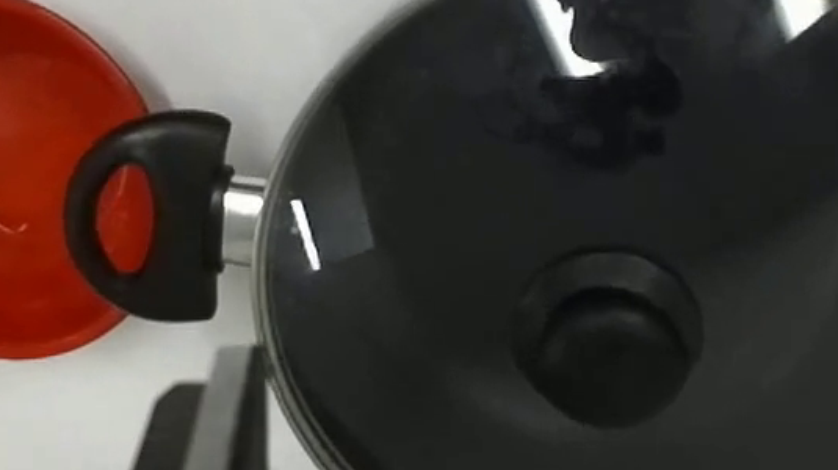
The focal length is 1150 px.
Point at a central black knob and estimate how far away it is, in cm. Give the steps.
Location: (605, 317)
Edge pixels: (514, 339), (699, 339)
Span in the image = 699 - 514 = 185 px
Real span ≈ 5.7 cm
Depth = focal length · real span / span in the image = 1150 · 5.7 / 185 = 35.4 cm
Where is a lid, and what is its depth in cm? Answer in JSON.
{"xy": [633, 220], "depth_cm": 37.4}
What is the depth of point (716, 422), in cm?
40.4
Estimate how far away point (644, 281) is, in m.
0.354
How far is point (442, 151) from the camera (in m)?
0.383
